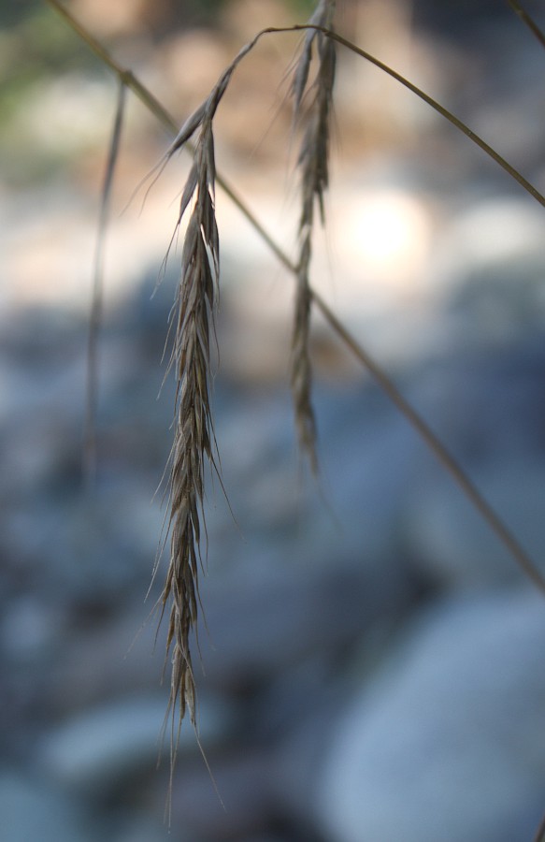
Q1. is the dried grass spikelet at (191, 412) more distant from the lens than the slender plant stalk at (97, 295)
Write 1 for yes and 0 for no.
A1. 0

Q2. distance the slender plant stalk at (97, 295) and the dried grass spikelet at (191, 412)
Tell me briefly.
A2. ~81 millimetres

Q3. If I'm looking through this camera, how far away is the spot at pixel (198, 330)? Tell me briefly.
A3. About 208 millimetres.

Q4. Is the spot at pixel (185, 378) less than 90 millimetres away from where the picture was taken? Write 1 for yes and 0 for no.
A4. 0

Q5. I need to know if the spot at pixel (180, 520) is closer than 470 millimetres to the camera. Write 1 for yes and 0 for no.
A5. 1

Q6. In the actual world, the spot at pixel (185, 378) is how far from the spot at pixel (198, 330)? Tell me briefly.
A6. Just about 8 millimetres.

